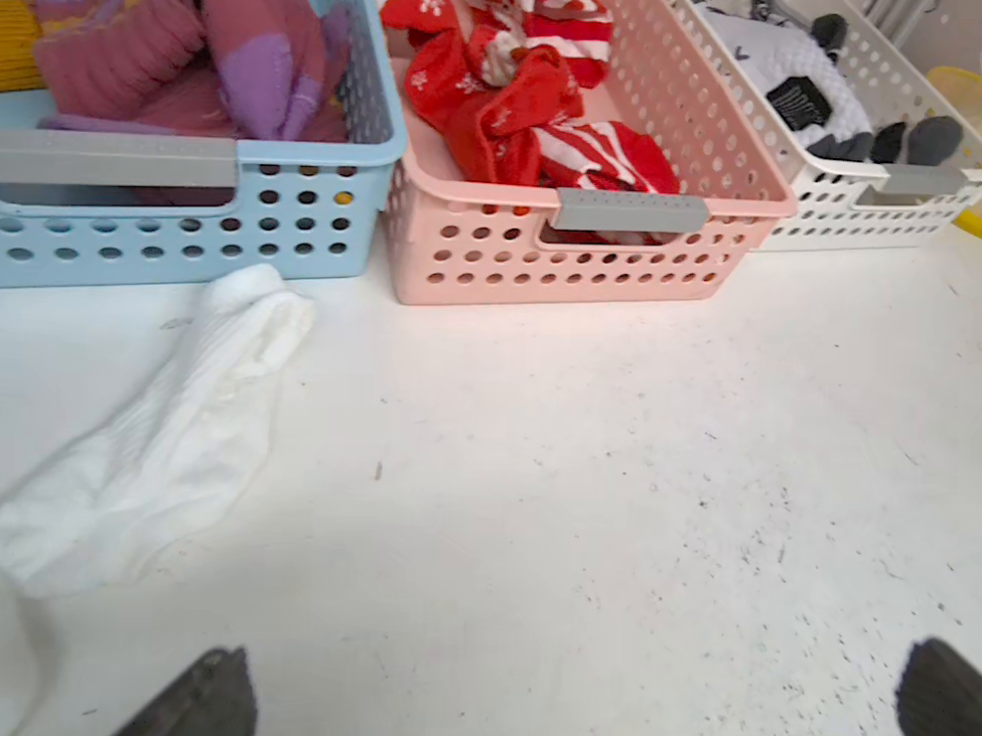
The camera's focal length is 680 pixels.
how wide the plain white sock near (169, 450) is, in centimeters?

5.4

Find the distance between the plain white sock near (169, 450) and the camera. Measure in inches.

9.4

